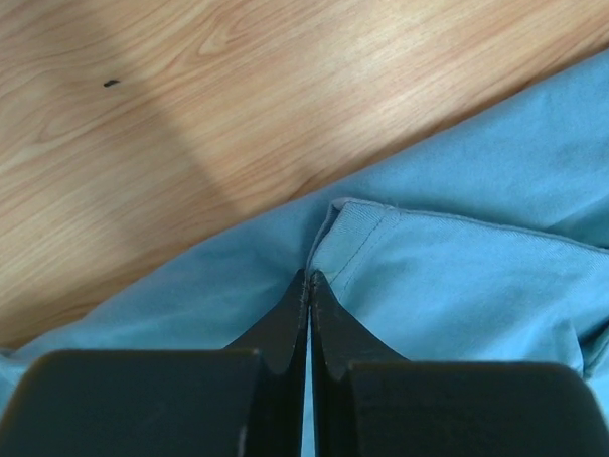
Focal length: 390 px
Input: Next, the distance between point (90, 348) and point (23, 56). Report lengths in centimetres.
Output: around 9.2 cm
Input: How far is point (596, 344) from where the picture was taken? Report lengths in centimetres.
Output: around 20.9 cm
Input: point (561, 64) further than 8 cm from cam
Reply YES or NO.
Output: YES
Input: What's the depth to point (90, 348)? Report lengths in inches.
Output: around 5.3 in
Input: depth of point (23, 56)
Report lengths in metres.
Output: around 0.107 m
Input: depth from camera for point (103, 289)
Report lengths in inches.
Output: around 5.7 in
